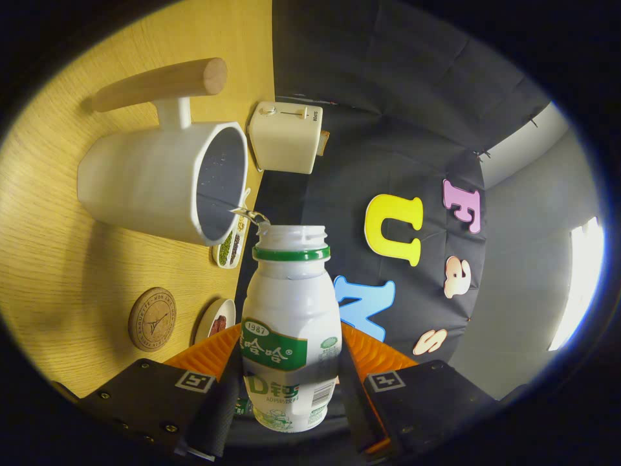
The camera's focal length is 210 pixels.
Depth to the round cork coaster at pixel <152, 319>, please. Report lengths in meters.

about 0.148 m

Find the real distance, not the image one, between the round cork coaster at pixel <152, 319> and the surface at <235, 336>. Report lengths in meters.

about 0.115 m

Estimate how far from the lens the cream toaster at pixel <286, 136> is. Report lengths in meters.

about 0.415 m

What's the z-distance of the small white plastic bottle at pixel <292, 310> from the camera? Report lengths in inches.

about 3.5 in

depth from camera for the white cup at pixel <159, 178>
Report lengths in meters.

about 0.064 m

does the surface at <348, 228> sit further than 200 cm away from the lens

no

